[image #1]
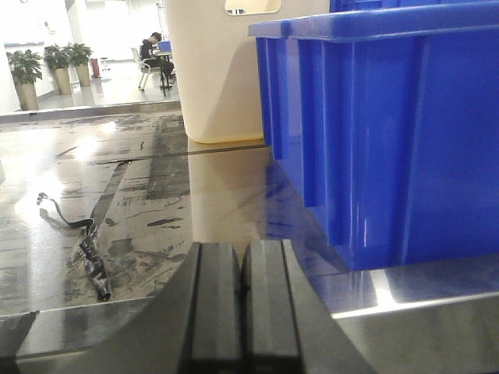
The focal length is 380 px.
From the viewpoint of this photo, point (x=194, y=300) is eight centimetres away.
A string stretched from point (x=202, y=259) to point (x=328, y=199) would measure nineteen centimetres.
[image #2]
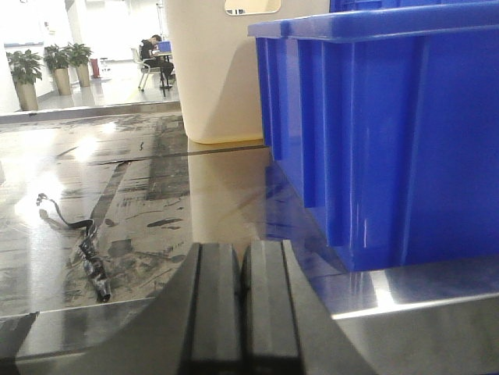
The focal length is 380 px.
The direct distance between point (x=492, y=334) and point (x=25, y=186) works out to fifty centimetres.
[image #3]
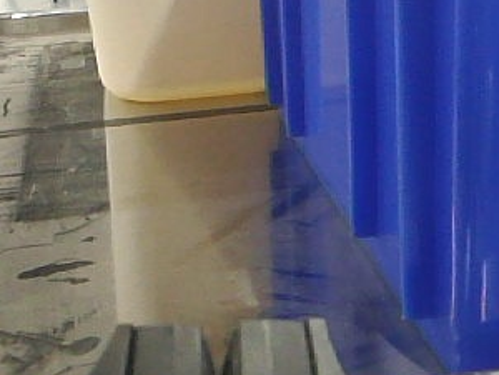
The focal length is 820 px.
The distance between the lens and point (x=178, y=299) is thirty-four centimetres.
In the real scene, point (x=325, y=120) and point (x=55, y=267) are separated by fifteen centimetres, point to point.
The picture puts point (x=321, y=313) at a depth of thirty-two centimetres.
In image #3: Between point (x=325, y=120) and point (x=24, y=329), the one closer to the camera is point (x=24, y=329).
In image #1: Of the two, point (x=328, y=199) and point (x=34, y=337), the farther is point (x=328, y=199).
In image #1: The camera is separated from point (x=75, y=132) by seventy-four centimetres.
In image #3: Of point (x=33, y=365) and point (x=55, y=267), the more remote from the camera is point (x=55, y=267).
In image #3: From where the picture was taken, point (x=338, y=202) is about forty-one centimetres away.
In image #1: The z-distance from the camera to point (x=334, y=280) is twenty-six centimetres.
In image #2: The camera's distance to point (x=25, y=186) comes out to forty-nine centimetres.
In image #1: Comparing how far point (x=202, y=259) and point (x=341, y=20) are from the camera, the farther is point (x=341, y=20).
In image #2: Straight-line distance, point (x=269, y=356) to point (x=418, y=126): twenty centimetres.
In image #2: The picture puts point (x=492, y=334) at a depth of twenty-three centimetres.
